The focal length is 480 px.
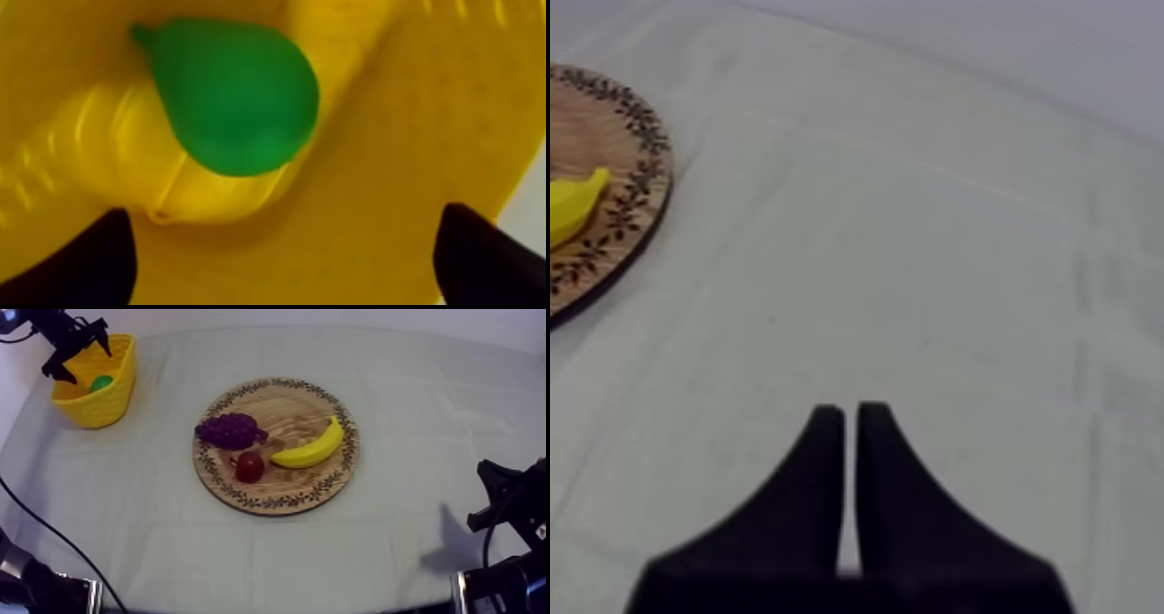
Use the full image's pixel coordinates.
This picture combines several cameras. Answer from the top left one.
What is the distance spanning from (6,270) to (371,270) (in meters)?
0.149

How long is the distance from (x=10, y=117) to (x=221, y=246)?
125 millimetres

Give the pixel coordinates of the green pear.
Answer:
(234, 93)

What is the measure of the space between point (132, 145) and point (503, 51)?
18.0 centimetres

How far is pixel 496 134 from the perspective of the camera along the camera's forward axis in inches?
6.95

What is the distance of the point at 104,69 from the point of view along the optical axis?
215 millimetres

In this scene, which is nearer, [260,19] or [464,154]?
[464,154]

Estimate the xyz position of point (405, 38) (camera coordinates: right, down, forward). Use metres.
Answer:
(0.065, -0.056, 0.225)

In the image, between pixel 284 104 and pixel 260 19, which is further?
pixel 260 19

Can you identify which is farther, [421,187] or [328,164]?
[328,164]

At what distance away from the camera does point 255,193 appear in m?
0.251

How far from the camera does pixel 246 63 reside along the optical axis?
18.2 cm

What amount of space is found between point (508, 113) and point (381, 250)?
0.080m

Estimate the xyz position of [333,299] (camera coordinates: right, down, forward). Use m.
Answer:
(0.027, 0.066, 0.207)

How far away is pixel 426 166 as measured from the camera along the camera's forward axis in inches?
7.87

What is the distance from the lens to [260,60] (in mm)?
184

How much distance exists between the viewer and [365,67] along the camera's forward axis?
0.241 metres

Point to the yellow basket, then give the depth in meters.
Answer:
(447, 112), 0.200 meters

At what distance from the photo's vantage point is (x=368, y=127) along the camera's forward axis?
0.769 ft
